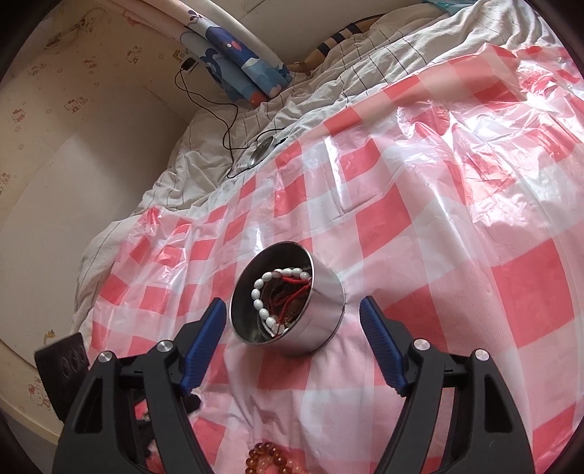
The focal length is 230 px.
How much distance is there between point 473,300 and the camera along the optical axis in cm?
9.2

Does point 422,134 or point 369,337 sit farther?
point 422,134

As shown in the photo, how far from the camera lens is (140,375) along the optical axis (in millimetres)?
58

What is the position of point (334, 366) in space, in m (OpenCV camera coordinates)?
(0.031, 0.093, 0.151)

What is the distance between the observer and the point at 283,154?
384 mm

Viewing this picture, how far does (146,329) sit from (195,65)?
105.7 centimetres

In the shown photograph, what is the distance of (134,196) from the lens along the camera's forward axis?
737 mm

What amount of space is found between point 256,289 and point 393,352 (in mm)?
147

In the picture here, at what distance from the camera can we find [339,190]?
25.8 centimetres

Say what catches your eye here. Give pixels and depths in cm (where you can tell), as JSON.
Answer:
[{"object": "amber bead bracelet", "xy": [270, 459]}, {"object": "round steel tin", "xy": [313, 321], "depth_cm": 16.0}, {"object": "blue patterned pillow", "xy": [233, 69], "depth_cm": 58.2}, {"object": "white bead bracelet", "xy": [257, 304]}, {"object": "black cable", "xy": [229, 129]}, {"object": "red cord", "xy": [287, 304]}]

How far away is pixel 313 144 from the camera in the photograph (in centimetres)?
33.8

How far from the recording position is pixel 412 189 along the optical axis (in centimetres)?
16.6

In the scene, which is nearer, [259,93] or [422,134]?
[422,134]

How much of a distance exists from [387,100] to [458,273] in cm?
27.1

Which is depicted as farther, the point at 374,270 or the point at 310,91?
the point at 310,91

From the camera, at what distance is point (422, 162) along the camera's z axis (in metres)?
0.17

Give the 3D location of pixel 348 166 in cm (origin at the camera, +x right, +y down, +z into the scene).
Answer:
(6.9, -10.0, 26.8)

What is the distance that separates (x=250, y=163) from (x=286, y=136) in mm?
124
